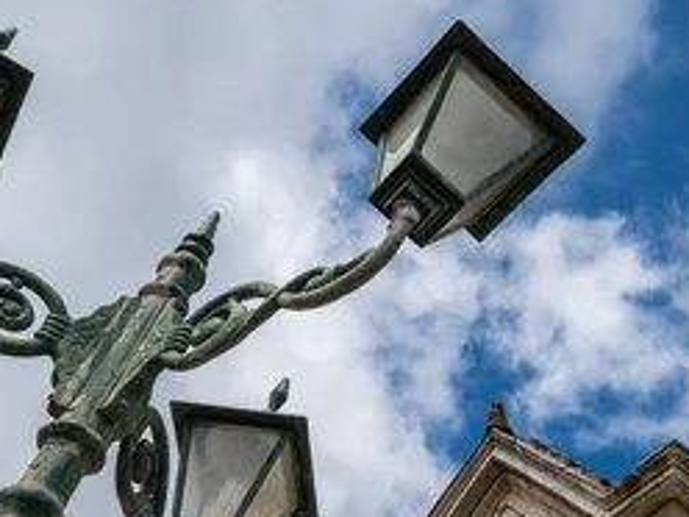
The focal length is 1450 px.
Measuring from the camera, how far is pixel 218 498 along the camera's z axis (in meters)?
5.36

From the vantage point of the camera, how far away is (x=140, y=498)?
5.13 m

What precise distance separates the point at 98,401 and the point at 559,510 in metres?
6.96

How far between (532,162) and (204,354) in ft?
4.95

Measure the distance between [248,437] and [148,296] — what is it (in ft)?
2.11

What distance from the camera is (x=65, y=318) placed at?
5.16 m

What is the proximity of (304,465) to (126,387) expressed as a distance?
888 mm

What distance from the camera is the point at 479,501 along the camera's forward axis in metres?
12.5

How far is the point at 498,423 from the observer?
41.9 ft

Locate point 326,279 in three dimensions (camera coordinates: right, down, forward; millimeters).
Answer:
(-67, 79, 5422)

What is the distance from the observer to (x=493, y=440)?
12.7 m

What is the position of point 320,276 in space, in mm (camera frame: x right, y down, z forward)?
(-88, 69, 5462)

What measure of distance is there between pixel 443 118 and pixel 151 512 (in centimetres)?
184

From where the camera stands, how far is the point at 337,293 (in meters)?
5.34

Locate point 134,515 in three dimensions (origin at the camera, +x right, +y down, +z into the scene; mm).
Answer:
(-733, 900, 5073)

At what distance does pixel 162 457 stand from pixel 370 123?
163cm

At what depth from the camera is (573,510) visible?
10.8m

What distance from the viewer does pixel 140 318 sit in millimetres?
5156
